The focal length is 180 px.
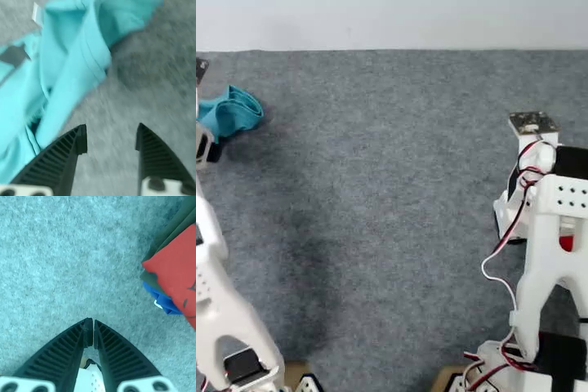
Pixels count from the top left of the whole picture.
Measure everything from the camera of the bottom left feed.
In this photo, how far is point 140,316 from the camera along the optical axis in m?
0.232

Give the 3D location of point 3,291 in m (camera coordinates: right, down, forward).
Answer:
(-0.113, -0.003, 0.228)

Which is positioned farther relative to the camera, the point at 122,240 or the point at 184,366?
the point at 184,366

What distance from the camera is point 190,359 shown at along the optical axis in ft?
0.845

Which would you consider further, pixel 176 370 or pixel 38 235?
pixel 176 370

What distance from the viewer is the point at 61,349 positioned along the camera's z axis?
3.95 inches

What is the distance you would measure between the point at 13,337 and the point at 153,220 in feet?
0.751

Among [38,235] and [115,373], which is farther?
[38,235]

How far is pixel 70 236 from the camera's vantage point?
0.196 m

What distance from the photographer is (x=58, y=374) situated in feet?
0.276

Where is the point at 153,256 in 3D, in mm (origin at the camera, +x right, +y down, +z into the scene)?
(45, -30, 147)

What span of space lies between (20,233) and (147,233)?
13.4cm

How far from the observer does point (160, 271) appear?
0.145 m

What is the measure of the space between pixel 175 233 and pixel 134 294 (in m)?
0.090

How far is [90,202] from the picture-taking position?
0.182m

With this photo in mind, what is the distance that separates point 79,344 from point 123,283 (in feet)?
0.390

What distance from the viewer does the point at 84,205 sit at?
0.184 m
